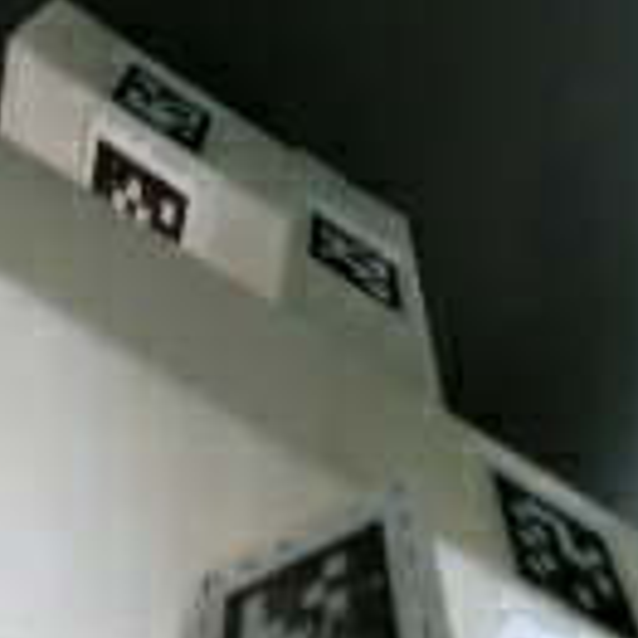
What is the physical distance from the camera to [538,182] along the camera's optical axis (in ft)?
0.648

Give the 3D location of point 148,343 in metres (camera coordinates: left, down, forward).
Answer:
(0.022, 0.002, 0.101)

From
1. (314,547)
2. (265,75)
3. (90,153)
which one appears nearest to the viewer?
(314,547)

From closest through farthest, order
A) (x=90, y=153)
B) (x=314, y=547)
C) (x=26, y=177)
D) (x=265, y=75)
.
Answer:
1. (x=314, y=547)
2. (x=26, y=177)
3. (x=90, y=153)
4. (x=265, y=75)

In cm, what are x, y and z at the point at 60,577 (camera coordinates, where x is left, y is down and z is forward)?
(3.5, 2.0, 10.3)

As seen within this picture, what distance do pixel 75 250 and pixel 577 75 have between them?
13.3cm

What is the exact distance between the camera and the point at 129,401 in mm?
98

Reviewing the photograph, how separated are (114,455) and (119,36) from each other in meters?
0.106

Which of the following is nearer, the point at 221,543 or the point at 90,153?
the point at 221,543

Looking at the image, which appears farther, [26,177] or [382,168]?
[382,168]

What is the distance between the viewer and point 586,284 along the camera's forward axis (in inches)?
7.97

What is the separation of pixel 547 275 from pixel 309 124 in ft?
0.217

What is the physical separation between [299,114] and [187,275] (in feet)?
0.268

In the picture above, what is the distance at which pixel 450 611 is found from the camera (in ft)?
0.338

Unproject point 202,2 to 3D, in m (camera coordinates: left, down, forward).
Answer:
(0.029, -0.043, 0.190)

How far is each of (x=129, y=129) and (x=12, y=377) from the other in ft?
0.238

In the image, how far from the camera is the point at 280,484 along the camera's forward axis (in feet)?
0.328

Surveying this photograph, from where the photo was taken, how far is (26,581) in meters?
0.103

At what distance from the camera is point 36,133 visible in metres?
0.166

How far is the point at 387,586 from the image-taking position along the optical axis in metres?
0.082

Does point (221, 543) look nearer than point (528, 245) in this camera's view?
Yes

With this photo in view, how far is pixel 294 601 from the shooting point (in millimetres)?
86

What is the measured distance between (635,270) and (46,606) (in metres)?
0.157
